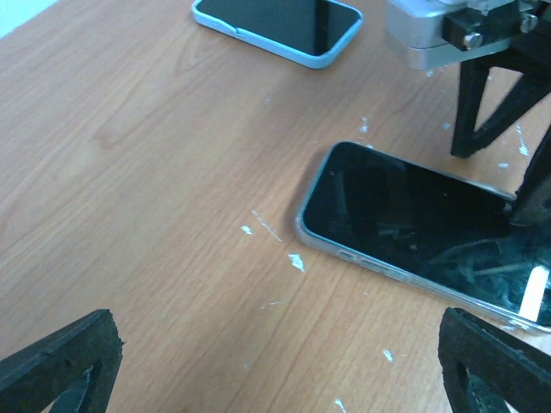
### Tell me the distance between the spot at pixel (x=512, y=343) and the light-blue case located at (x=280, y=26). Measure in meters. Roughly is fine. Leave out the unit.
0.30

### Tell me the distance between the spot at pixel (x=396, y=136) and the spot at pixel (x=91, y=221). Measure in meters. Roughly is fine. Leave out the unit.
0.22

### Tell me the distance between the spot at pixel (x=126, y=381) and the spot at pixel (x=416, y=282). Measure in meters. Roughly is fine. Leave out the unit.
0.17

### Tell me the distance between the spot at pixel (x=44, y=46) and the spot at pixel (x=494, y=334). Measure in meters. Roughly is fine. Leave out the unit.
0.42

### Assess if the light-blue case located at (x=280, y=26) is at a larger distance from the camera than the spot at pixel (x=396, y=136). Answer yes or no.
yes

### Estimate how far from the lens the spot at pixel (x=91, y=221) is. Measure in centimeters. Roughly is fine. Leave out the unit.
23

